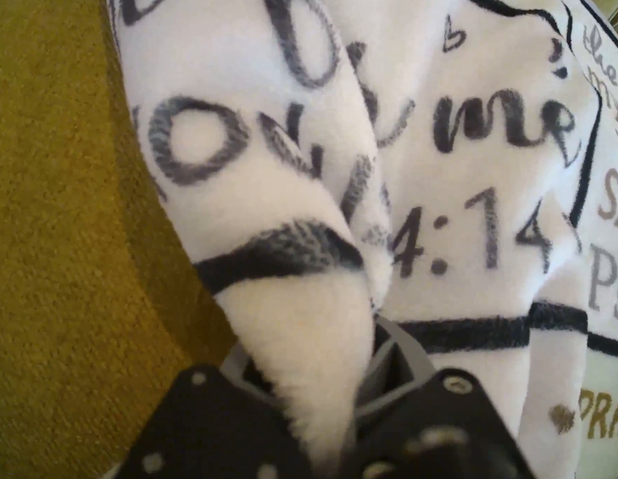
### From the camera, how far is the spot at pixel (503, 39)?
0.147 m

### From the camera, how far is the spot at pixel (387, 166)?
0.125 m

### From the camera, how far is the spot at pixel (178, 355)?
0.116 m

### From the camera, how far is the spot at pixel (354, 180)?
0.103 m

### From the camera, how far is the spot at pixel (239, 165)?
0.082 m

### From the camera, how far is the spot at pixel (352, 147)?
0.103 m

